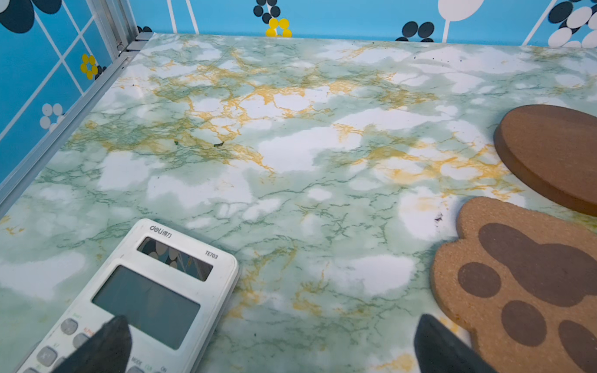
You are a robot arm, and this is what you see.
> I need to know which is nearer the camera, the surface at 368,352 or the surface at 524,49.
the surface at 368,352
